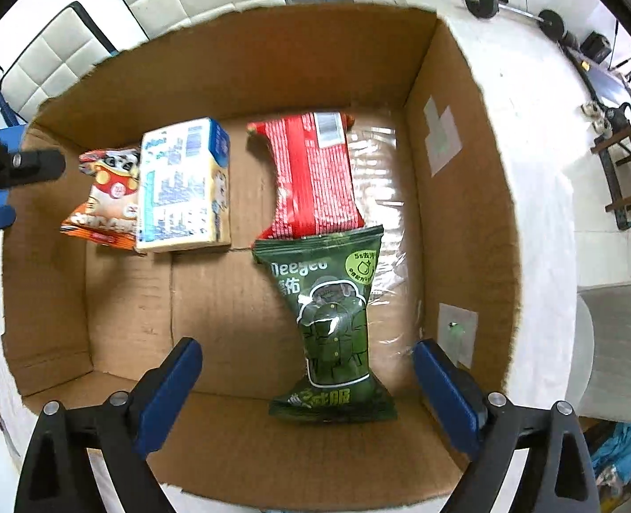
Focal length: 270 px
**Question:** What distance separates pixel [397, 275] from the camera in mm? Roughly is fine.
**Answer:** Somewhere near 165 mm.

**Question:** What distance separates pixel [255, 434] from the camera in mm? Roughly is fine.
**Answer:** Somewhere near 135 mm.

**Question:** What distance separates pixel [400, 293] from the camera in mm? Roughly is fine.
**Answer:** Somewhere near 164 mm.

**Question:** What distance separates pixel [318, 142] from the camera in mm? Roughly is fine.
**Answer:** Somewhere near 141 mm.

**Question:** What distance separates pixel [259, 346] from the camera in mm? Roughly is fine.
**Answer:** Somewhere near 167 mm.

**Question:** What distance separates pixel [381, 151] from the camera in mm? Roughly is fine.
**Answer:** Somewhere near 170 mm.

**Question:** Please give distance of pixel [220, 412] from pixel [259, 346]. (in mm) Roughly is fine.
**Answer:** Close to 56 mm.

